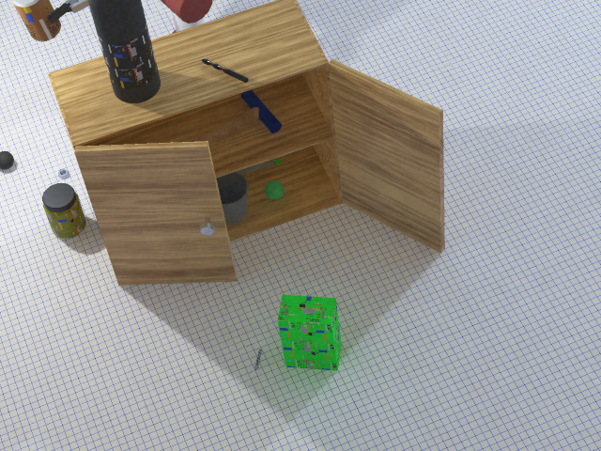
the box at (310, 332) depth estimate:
2.62 m
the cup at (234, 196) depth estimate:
2.97 m
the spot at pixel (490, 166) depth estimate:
2.98 m
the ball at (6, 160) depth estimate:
3.06 m
